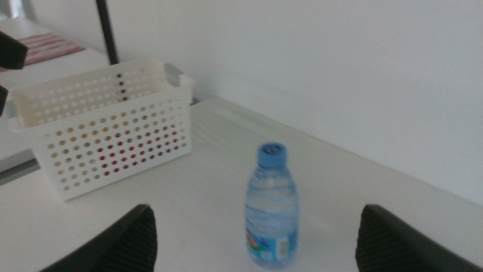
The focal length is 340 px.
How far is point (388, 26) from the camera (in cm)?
52.3
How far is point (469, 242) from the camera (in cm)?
42.9
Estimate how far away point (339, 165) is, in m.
0.593
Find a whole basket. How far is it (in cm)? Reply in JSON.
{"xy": [106, 124], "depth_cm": 53.1}
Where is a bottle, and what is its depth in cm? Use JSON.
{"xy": [272, 208], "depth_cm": 36.5}
